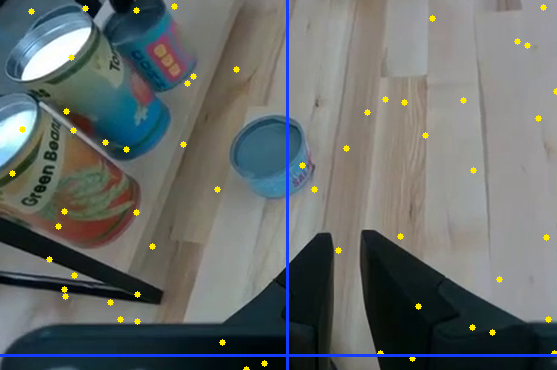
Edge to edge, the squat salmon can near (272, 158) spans 6.3 centimeters.
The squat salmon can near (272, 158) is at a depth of 32.4 centimeters.
